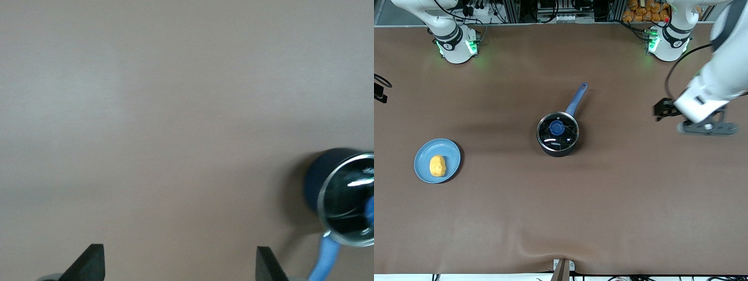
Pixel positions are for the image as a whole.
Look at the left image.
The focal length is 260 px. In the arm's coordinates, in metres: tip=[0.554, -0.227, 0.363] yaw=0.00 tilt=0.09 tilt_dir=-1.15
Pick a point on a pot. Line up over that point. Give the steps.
Pot: pixel (328, 181)
Where the gripper would land: (184, 162)
Gap right in the picture ≈ 0.252 m
Gap up in the picture ≈ -0.025 m
Picture right, in the arm's axes = (cos(yaw), sin(yaw)) = (cos(0.00), sin(0.00)) = (1.000, 0.000)
Picture up, in the arm's axes = (-sin(yaw), cos(yaw)) = (0.000, 1.000)
Move = gap right × picture right + gap up × picture up = 0.252 × (1.000, 0.000) + (-0.025) × (0.000, 1.000) = (0.252, -0.025) m
New position = tip + move = (0.554, -0.227) + (0.252, -0.025) = (0.806, -0.252) m
Length of the move = √(0.252² + (-0.025)²) = 0.253 m
Lined up before moving (within 0.02 m)? 0.253 ≥ 0.02, so no
